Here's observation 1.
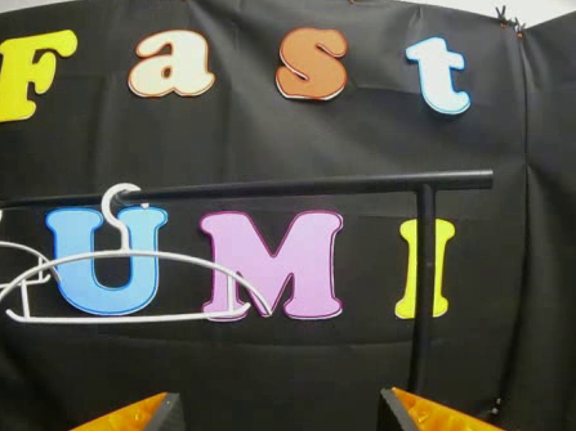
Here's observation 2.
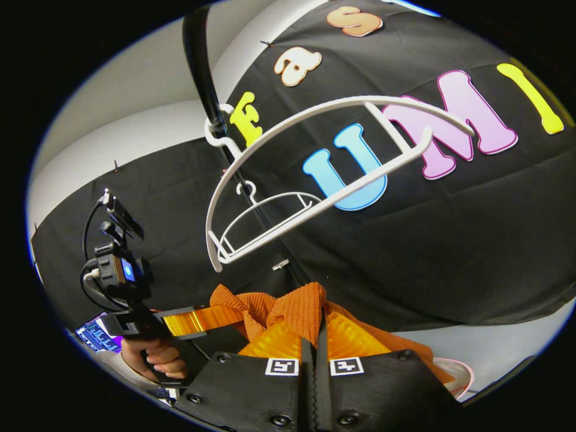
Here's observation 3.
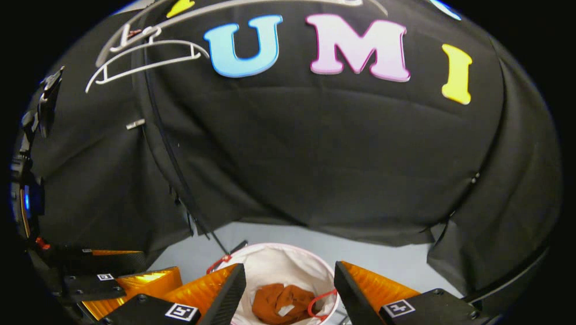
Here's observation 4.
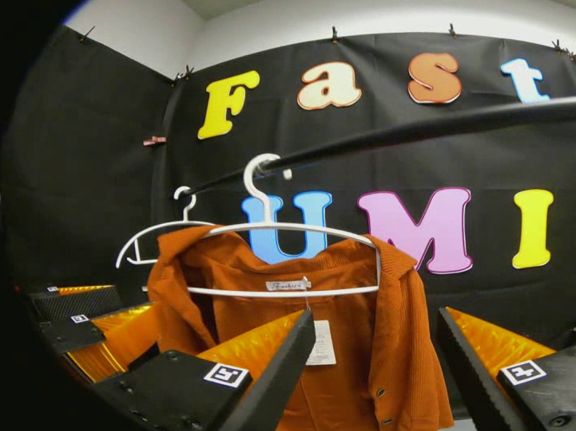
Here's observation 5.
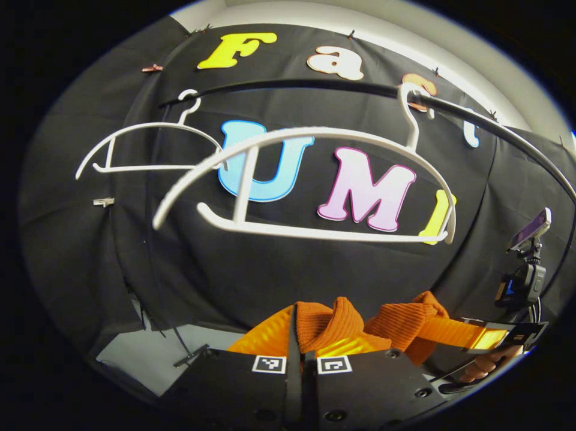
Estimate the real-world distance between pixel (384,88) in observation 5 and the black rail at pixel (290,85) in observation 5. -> About 0.110 metres, straight-line.
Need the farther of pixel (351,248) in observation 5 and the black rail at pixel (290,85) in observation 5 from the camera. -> Pixel (351,248) in observation 5 is further.
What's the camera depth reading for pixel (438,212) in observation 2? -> It's about 0.486 metres away.
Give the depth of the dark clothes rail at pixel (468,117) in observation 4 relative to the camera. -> Approximately 0.128 metres.
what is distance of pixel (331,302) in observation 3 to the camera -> Looks like 0.323 metres.
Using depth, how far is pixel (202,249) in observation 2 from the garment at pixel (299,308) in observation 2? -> Best guess: 1.024 metres.
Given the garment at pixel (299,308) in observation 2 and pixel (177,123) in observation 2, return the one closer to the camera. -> The garment at pixel (299,308) in observation 2, it seems.
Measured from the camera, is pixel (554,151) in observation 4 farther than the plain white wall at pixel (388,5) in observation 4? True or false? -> false
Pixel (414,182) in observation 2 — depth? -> About 0.507 metres from the camera.
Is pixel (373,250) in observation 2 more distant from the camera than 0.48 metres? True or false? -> true
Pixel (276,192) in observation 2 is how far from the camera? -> The camera is 1.002 metres from pixel (276,192) in observation 2.
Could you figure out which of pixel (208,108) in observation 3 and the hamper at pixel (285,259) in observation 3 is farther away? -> Pixel (208,108) in observation 3 is the farther one.
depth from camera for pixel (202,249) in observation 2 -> 1.006 metres, roughly.
